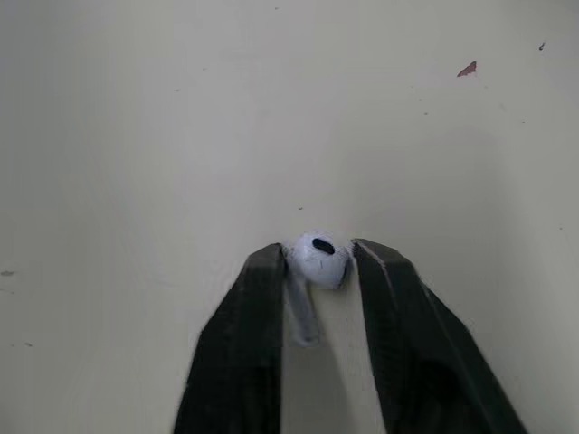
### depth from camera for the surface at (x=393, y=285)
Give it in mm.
About 71 millimeters.

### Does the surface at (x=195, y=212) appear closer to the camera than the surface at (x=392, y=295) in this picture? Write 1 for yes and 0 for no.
0

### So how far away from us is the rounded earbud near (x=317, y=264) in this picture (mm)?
About 93 millimeters.

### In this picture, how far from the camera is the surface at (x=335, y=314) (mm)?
About 97 millimeters.

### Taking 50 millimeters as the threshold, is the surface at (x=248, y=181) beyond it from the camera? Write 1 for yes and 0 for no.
1

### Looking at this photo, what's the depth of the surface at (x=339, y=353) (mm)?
About 95 millimeters.

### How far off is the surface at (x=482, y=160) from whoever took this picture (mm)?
About 105 millimeters.

